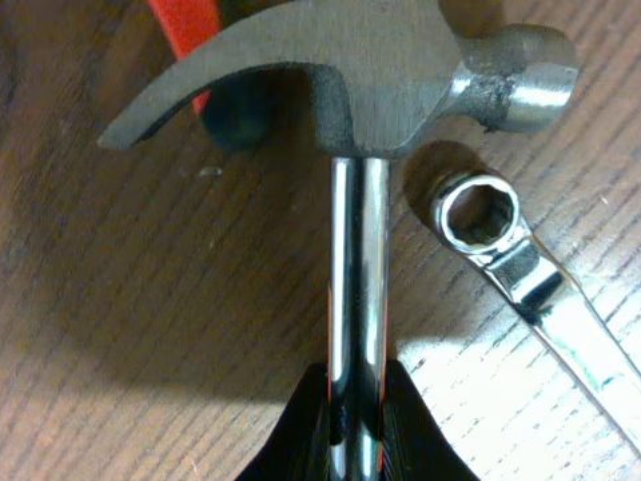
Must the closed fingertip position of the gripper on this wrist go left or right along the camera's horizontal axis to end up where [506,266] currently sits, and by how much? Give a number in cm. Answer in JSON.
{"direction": "right", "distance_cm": 3.0}

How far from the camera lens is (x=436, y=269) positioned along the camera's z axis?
88 millimetres

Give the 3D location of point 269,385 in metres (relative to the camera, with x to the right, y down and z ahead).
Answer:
(-0.011, 0.033, 0.099)

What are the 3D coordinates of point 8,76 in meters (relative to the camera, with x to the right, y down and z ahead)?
(-0.058, -0.030, 0.083)

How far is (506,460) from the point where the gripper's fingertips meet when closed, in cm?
4.3

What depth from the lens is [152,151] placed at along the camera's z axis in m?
0.09

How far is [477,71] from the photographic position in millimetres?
59

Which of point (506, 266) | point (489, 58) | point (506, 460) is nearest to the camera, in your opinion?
point (489, 58)

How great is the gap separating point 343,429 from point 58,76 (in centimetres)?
8.5

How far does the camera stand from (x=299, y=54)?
60mm

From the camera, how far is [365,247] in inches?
2.89

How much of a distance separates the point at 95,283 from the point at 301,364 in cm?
4.7

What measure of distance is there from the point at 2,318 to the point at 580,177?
12.5 centimetres

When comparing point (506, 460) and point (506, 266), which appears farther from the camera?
point (506, 460)

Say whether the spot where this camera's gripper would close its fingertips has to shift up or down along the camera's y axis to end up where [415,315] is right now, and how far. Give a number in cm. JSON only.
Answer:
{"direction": "up", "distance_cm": 1.8}

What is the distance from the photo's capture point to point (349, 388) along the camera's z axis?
8.0 centimetres

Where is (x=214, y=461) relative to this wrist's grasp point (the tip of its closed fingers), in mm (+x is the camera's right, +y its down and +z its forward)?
(-31, 19, 12)

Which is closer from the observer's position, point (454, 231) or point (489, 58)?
point (489, 58)

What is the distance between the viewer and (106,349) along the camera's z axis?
0.10 metres

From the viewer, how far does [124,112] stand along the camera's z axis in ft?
0.26

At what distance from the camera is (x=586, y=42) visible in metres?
0.07

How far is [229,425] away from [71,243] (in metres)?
0.05

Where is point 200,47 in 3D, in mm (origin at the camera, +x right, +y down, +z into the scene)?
(-18, -28, 65)

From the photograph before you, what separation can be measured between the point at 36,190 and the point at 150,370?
0.04m

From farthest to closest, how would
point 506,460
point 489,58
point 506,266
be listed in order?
point 506,460 > point 506,266 > point 489,58

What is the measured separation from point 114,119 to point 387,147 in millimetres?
54
